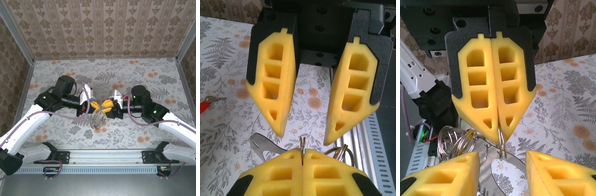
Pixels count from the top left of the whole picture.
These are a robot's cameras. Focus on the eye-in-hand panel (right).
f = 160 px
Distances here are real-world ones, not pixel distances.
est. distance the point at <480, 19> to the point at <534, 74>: 48 mm
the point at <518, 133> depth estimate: 432 mm
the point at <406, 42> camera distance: 621 mm
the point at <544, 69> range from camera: 641 mm
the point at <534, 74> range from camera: 99 mm
